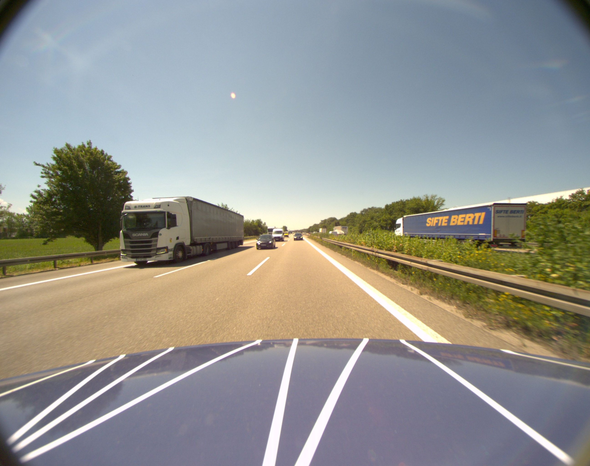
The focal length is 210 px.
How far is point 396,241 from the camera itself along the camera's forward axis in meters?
7.78

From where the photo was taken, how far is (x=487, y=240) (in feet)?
55.0

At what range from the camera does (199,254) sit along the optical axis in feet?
47.4

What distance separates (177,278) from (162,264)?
207 inches

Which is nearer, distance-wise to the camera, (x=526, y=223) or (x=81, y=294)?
(x=81, y=294)

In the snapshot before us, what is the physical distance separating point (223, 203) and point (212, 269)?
4390cm

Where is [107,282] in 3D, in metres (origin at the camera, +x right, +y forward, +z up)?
(-7.01, 7.70, -1.77)

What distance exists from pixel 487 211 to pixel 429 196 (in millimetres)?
53727

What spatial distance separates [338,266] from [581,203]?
65079 millimetres

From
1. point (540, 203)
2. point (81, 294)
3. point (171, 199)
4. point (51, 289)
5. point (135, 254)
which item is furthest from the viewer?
point (540, 203)

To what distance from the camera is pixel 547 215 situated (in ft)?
46.9

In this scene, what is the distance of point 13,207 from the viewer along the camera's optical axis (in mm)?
13101

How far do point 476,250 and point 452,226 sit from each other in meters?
18.4

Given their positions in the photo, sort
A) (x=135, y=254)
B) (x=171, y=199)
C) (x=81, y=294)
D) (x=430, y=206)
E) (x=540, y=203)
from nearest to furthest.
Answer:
(x=81, y=294) < (x=135, y=254) < (x=171, y=199) < (x=540, y=203) < (x=430, y=206)

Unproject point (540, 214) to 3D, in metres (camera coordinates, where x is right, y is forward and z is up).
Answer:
(16.90, 14.30, 1.43)

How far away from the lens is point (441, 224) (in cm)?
2219

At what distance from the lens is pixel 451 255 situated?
5802 mm

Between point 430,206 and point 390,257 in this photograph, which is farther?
point 430,206

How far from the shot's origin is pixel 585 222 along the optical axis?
1896cm

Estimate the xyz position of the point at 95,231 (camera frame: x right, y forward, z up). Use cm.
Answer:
(-1818, 1876, 31)

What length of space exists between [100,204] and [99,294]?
56.5 ft

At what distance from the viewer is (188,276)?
8394 mm
